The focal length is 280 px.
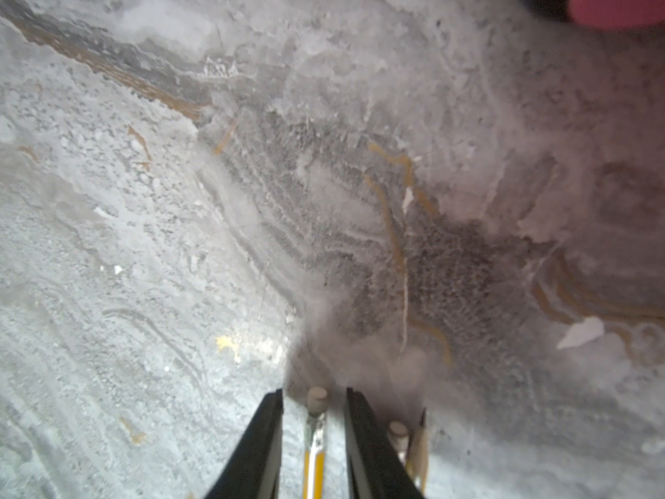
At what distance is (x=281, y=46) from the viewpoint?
8.8 centimetres

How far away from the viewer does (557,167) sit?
0.083 meters

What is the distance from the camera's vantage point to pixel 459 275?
0.296 ft

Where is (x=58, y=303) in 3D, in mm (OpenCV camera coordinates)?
(-117, 22, 114)

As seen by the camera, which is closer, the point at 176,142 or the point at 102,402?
the point at 176,142

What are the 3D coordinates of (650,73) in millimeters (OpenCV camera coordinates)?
(81, -42, 77)

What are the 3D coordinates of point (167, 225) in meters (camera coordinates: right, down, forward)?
(-0.062, -0.009, 0.102)

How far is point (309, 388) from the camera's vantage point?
103mm

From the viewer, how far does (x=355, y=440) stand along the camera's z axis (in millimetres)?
79

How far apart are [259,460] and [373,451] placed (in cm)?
2.8

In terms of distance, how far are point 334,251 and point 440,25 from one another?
0.224 feet

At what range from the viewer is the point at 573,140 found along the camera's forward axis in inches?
3.20

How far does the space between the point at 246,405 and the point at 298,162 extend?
0.087 m

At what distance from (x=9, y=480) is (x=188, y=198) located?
171mm

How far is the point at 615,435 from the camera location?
0.298ft

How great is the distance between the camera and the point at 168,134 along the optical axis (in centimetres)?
9.7

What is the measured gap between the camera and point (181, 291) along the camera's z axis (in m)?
0.105

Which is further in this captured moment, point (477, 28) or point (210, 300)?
point (210, 300)

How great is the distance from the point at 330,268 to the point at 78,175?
0.104 metres
